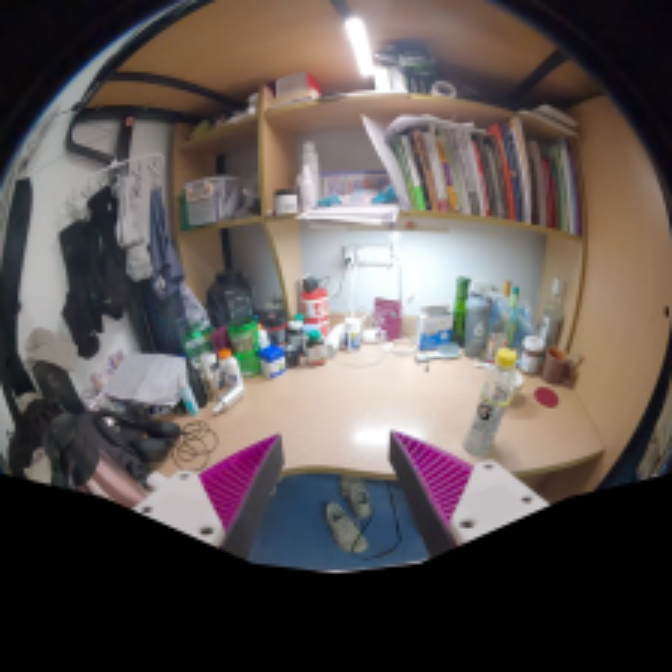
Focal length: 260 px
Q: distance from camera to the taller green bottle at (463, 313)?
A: 33.9 in
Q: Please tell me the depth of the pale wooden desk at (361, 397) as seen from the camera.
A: 27.5 in
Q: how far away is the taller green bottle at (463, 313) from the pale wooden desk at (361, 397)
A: 19.1 in
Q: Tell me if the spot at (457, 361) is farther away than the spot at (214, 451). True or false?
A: true
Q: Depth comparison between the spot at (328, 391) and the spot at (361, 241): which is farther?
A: the spot at (361, 241)
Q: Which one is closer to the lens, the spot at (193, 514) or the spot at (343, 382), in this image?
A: the spot at (193, 514)
